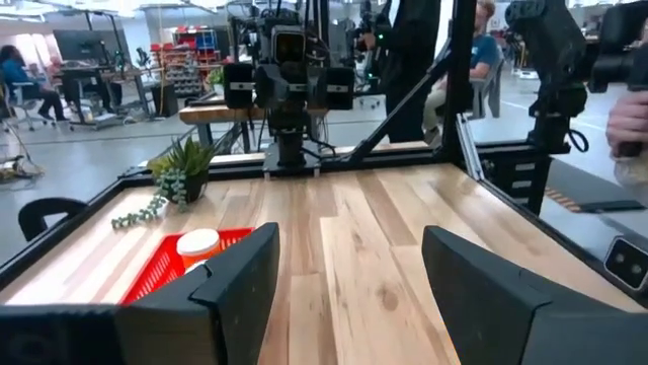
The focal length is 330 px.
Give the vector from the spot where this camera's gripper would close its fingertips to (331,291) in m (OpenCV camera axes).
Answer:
(-0.004, 0.102, 0.267)

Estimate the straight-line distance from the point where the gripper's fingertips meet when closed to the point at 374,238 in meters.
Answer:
0.375

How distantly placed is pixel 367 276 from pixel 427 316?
88 mm

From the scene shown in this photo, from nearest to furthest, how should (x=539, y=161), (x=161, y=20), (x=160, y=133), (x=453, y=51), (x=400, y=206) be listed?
(x=400, y=206), (x=453, y=51), (x=539, y=161), (x=161, y=20), (x=160, y=133)

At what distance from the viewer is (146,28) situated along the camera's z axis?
14.172ft

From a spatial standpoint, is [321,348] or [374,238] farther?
[374,238]

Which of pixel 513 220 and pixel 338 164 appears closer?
pixel 513 220

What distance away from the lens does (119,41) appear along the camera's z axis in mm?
4423

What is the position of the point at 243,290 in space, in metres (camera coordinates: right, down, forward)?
(-0.018, 0.023, 0.072)

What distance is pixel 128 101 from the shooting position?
4.778 meters

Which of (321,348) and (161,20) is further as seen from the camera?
(161,20)

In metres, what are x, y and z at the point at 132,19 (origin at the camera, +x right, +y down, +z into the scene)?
(-2.578, -2.199, 4.304)

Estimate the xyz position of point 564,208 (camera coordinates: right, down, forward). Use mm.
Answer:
(1827, 173, 2492)

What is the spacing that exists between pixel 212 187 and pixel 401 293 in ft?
1.551

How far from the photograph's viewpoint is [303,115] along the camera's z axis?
0.673 meters

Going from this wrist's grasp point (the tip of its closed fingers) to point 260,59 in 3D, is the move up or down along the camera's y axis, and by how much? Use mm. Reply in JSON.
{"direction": "up", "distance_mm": 221}

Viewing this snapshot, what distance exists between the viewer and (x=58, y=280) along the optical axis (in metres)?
0.419

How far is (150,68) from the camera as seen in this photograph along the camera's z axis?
4493 millimetres

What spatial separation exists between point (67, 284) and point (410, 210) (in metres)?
0.497

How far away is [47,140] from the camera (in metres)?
4.492

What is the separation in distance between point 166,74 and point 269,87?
14.872 feet

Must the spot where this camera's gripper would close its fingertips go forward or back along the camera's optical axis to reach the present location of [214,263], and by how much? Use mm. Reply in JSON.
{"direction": "back", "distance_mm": 34}

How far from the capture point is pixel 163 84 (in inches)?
171.32

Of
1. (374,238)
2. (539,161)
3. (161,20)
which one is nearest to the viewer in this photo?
(374,238)

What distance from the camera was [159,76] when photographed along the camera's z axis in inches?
176.89

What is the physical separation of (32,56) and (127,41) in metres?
1.188

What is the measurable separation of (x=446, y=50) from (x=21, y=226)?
2.832 ft
